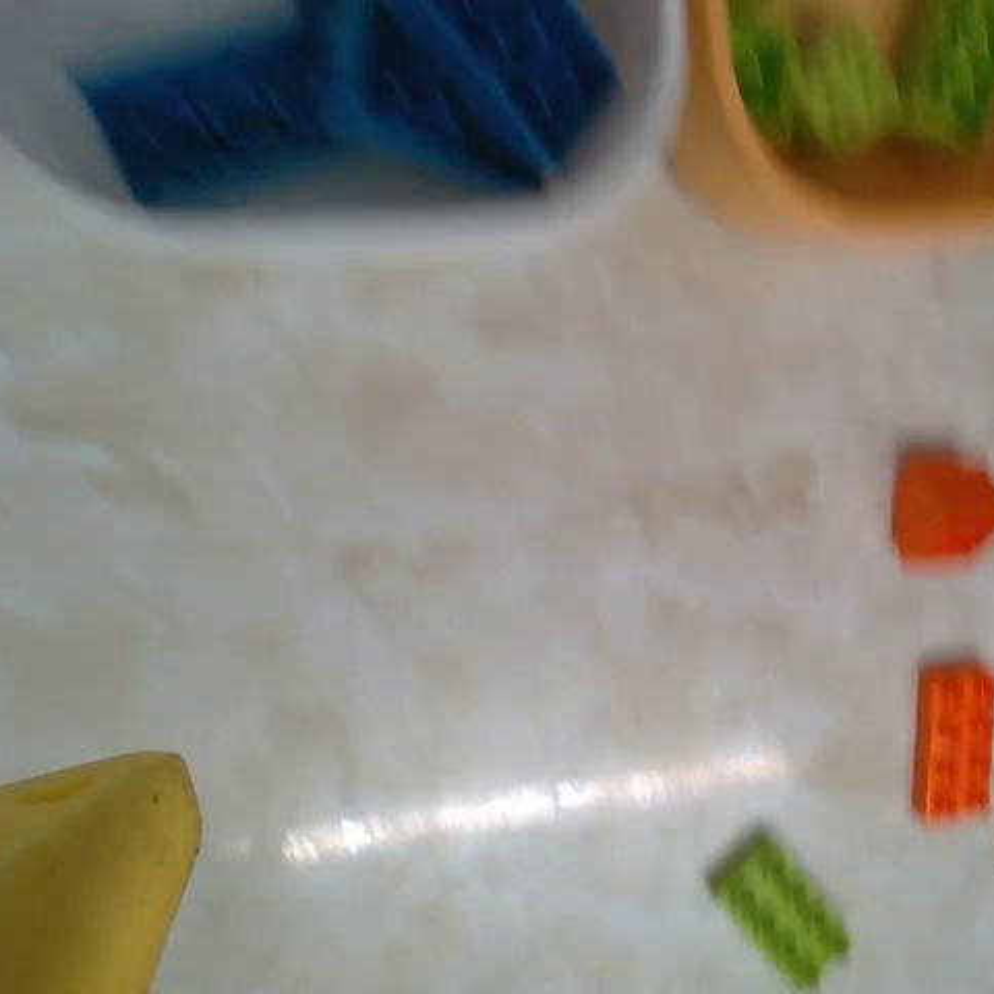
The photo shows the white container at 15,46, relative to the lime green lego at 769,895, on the left.
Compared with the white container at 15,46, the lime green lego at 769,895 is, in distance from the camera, farther.
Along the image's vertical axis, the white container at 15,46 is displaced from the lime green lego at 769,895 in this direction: up.
